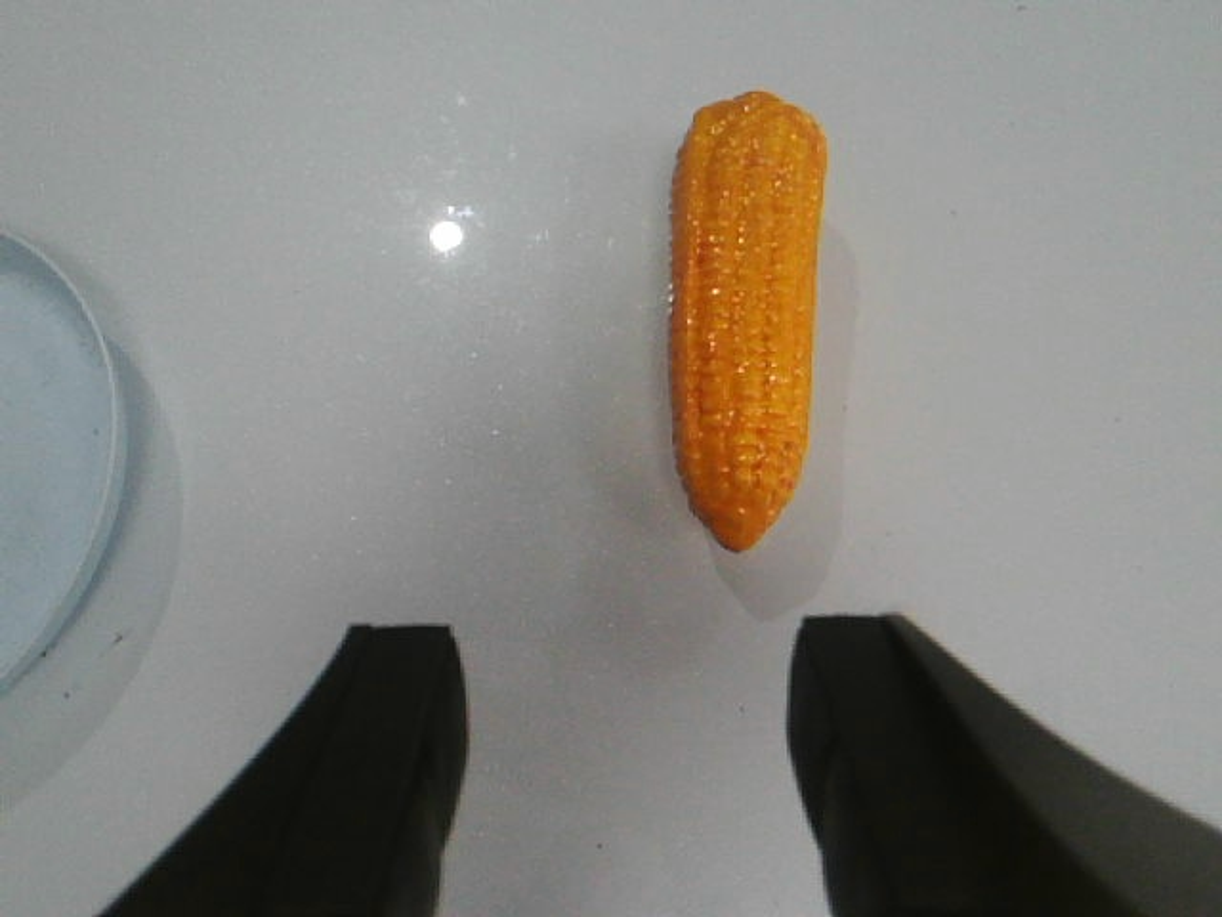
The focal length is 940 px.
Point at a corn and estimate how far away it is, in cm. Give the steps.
Pixel: (753, 157)
Edge pixels: (724, 545), (755, 93)
Size in pixels = sqrt((755 - 724)**2 + (545 - 93)**2) = 453 px
Actual size ~ 13.1 cm
Distance = focal length * actual size / size in pixels = 940 * 13.1 / 453 = 27.2 cm
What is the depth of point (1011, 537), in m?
0.27
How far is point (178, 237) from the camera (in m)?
0.33
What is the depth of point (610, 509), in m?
0.29
